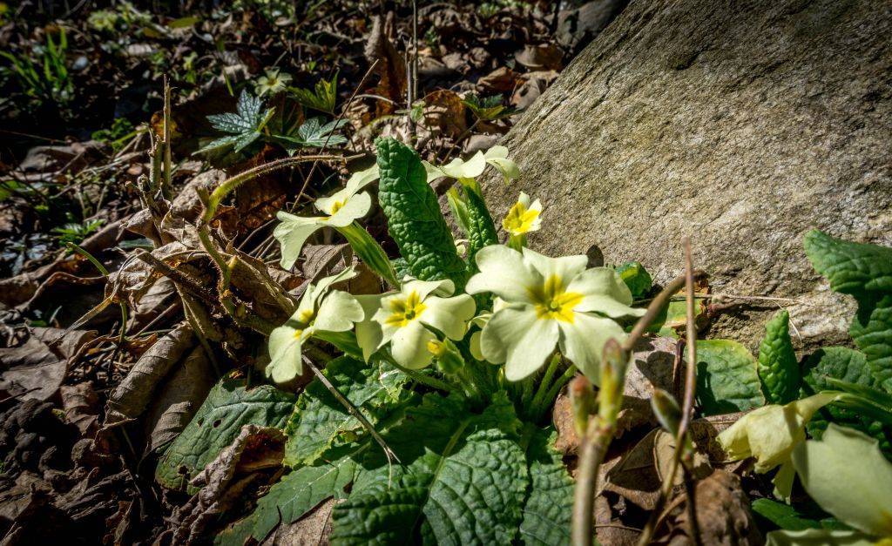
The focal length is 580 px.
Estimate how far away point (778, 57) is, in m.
0.121
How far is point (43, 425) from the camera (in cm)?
15.0
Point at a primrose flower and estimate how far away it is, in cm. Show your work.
Pixel: (548, 308)
Edge pixels: (466, 289), (640, 314)
Span in pixels = sqrt((640 - 466)^2 + (314 - 289)^2) = 176 px
Real span ≈ 2.7 cm
Depth = focal length * real span / span in pixels = 580 * 2.7 / 176 = 8.9 cm
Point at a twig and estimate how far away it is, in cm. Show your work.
Pixel: (167, 143)
Edge pixels: (165, 74), (168, 198)
Span in pixels = sqrt((168 - 165)^2 + (198 - 74)^2) = 124 px
Real span ≈ 3.3 cm
Depth = focal length * real span / span in pixels = 580 * 3.3 / 124 = 15.4 cm
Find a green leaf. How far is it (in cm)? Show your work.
Pixel: (416, 215)
Edge pixels: (382, 138), (457, 290)
Span in pixels = sqrt((457 - 382)^2 + (290 - 138)^2) = 169 px
Real span ≈ 3.4 cm
Depth = focal length * real span / span in pixels = 580 * 3.4 / 169 = 11.7 cm
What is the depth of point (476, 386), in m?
0.117
